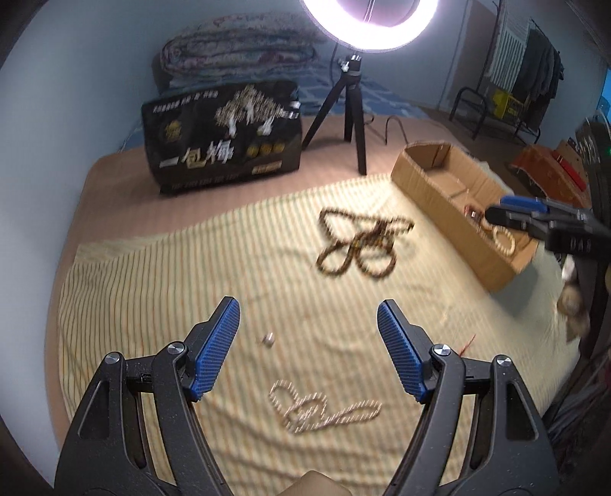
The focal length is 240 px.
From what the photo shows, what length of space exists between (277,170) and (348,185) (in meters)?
0.11

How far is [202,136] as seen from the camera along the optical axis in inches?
11.20

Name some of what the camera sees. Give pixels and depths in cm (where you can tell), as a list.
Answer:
- pale bead string (321,410)
- loose bead (269,339): 21.1 cm
- striped cloth (152,290): 22.5 cm

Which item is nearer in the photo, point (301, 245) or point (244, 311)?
point (244, 311)

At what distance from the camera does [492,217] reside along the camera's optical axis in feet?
0.49

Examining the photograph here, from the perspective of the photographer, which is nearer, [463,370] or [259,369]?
[463,370]

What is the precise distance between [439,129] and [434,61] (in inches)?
60.24

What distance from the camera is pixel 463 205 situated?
353mm

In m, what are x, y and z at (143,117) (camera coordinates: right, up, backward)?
(-0.230, 0.174, -0.240)

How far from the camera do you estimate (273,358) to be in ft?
0.66

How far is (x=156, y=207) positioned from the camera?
30.5 cm

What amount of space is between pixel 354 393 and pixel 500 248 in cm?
32.9

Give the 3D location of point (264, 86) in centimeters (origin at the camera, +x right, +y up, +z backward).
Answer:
(-5.9, 22.0, -28.1)

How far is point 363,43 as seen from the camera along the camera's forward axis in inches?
9.47

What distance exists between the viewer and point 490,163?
47.56 inches

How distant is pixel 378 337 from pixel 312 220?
0.550 ft

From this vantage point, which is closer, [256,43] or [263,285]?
[263,285]

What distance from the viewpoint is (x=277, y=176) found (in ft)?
1.20
